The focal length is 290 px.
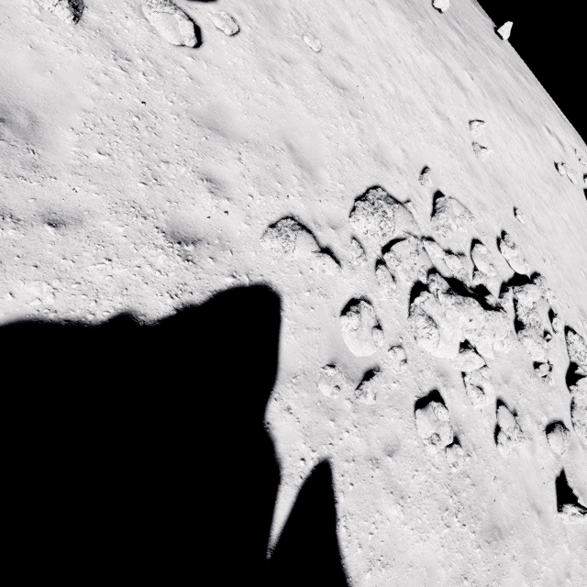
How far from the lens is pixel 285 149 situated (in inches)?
226

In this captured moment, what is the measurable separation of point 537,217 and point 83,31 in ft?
46.5

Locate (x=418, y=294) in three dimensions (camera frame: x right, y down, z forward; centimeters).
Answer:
(265, 3, 622)

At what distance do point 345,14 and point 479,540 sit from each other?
13434 millimetres

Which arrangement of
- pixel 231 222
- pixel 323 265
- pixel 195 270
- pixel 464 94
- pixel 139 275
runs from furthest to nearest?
pixel 464 94
pixel 323 265
pixel 231 222
pixel 195 270
pixel 139 275

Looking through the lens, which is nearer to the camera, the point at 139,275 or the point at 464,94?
the point at 139,275

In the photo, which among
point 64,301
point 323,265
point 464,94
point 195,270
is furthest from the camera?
point 464,94

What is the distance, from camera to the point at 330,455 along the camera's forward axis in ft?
14.4

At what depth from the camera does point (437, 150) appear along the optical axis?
29.3 feet

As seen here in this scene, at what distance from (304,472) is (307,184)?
194 inches

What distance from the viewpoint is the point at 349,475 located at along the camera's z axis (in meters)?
4.46

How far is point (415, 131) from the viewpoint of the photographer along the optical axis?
28.3 feet

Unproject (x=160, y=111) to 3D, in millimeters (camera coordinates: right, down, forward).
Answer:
(-2083, -2842, 4582)

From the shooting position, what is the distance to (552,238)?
37.0 feet

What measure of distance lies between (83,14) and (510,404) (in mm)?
11222

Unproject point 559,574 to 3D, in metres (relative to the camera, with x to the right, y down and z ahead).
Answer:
(5.74, 6.07, 6.34)

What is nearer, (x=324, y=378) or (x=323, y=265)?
(x=324, y=378)

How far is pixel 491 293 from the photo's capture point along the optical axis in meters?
7.42

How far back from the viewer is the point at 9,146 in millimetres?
3408

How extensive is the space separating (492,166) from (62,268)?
12.8 metres

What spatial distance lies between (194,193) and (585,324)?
13759 mm

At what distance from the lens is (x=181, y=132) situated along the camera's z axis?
4656mm

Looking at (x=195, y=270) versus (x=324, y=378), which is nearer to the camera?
(x=195, y=270)
